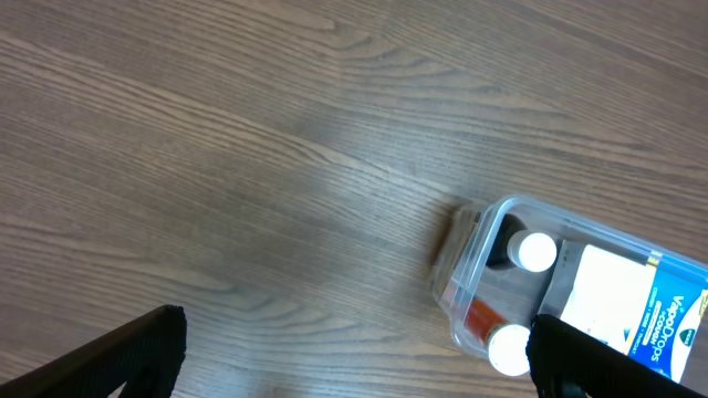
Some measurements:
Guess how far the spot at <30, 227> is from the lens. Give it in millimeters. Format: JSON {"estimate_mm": 340}
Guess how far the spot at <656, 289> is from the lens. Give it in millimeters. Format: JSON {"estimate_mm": 364}
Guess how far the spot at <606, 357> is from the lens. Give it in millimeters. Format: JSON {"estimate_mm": 69}
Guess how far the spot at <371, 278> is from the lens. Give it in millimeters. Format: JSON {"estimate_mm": 373}
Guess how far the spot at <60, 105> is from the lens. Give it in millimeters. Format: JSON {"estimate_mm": 339}
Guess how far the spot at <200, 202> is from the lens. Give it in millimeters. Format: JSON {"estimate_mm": 354}
